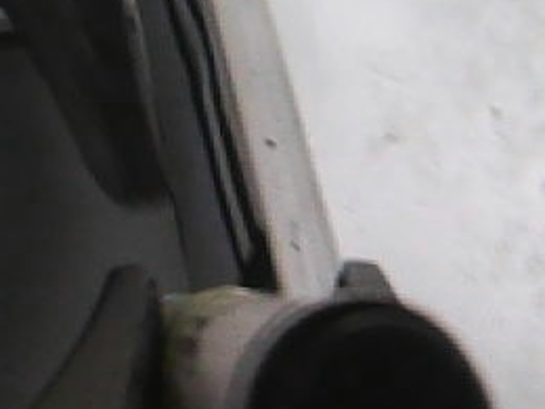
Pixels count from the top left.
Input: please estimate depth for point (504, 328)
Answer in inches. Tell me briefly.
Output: Its depth is about 10.2in.
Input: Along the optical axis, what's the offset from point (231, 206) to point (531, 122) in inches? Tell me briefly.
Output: Approximately -2.8in.
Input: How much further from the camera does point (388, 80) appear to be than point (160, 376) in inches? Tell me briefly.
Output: About 7.6in further away.
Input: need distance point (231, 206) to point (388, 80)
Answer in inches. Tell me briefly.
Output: approx 2.8in
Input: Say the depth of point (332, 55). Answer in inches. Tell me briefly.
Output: I'd estimate 12.1in.
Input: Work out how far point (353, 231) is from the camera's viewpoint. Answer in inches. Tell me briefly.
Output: Point (353, 231) sits about 11.5in away.
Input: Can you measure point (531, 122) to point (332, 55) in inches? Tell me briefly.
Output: About 2.8in.
